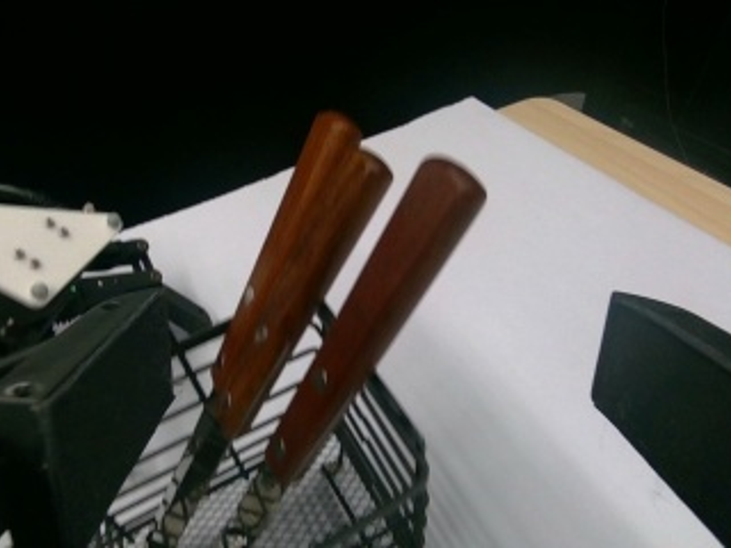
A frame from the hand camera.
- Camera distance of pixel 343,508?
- 240 mm
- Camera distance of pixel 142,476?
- 267 mm
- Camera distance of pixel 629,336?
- 86 mm
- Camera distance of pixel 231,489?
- 257 mm
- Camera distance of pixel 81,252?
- 216 mm
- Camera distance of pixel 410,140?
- 476 mm
